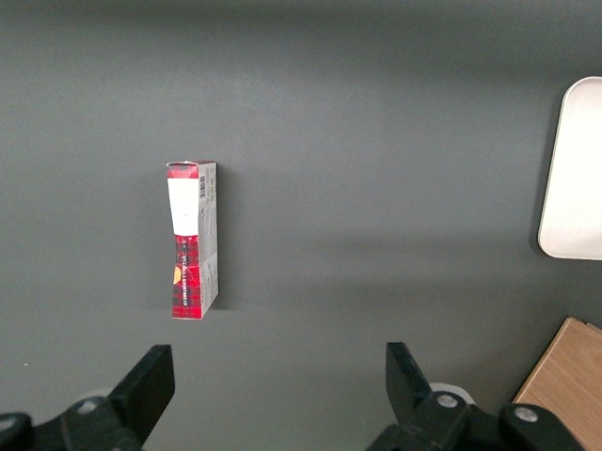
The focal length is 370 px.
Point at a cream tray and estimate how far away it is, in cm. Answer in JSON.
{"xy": [575, 178], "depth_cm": 53.2}
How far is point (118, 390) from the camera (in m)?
0.110
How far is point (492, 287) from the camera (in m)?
0.567
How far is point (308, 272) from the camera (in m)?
0.558
